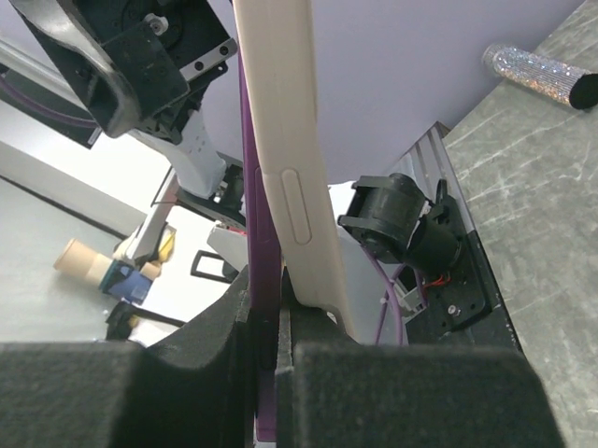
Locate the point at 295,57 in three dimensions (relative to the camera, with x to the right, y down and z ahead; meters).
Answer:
(-0.001, -0.030, 0.074)

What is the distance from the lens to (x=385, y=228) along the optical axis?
43.2cm

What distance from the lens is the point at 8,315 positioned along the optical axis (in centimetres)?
247.5

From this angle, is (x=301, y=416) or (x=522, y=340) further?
(x=522, y=340)

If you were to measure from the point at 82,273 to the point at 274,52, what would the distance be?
10.070ft

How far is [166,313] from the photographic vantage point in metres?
2.719

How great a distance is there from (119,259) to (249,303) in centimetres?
308.5

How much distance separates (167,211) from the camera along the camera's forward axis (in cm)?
99.8

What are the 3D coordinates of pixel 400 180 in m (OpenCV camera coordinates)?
(0.111, -0.048, 0.450)

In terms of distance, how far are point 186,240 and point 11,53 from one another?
8.220 feet

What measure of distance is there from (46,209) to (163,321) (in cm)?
132.9

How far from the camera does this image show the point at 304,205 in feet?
0.284

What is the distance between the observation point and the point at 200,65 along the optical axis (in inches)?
10.61

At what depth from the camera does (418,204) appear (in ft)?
1.473

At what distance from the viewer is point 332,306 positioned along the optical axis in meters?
0.100

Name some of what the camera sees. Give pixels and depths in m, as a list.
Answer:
- thin purple phone case [261, 234]: 0.093 m

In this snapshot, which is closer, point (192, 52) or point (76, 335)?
point (192, 52)

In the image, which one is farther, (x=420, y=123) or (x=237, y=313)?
(x=420, y=123)
